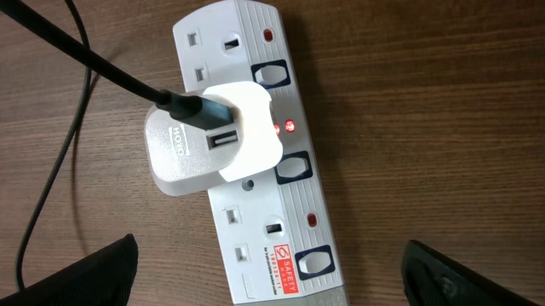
Work out how far the socket @ (256, 213) is from the camera's viewpoint.
Answer:
Approx. 0.156 m
Work out how far the red lamp @ (291, 127) is from the camera's viewpoint.
Answer:
Approx. 0.156 m
Work out how far the surface at (543, 153) is from the camera's viewpoint.
Answer:
Approx. 0.145 m
Work out how far the surface at (181, 61) is from the camera's viewpoint.
Answer:
Approx. 0.166 m
Work out how far the surface at (332, 194) is from the camera's viewpoint.
Answer:
Approx. 0.171 m
Work out how far the surface at (303, 163) is from the camera's viewpoint.
Answer:
Approx. 0.155 m
How far back from the lens is the surface at (452, 201)?
Answer:
Approx. 0.155 m
depth from camera for the surface at (56, 69)
Answer:
Approx. 0.220 m
